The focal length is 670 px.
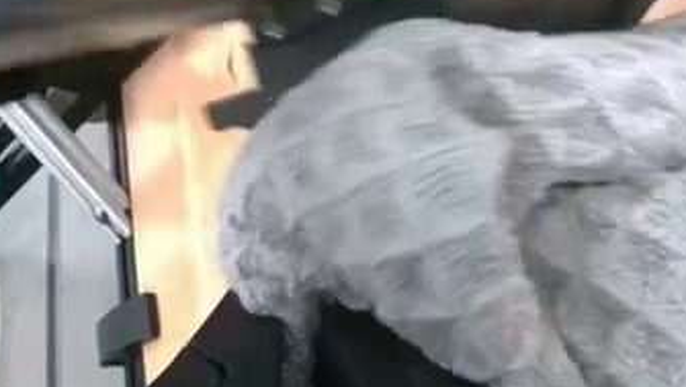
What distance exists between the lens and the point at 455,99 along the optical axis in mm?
83

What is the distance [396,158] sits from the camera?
7.9 centimetres

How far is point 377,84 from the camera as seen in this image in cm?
8.3

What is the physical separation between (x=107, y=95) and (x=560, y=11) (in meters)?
0.370

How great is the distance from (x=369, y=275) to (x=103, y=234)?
36.6 centimetres

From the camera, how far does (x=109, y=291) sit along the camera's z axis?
0.390 m

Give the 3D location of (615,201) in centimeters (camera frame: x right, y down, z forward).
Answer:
(3.4, 0.1, 9.1)

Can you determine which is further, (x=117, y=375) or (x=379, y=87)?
(x=117, y=375)

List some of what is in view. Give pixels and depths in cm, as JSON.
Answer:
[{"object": "towel", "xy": [568, 195], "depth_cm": 9.1}]

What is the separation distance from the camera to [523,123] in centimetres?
8.5

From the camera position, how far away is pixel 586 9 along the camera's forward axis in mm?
129

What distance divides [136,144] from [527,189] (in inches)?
13.94

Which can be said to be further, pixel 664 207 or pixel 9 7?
pixel 664 207

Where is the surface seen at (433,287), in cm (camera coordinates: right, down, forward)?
(1.0, 1.0, 7.6)

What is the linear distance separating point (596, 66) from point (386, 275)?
41 millimetres

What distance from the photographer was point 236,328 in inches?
3.11

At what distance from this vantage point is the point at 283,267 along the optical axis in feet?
0.273
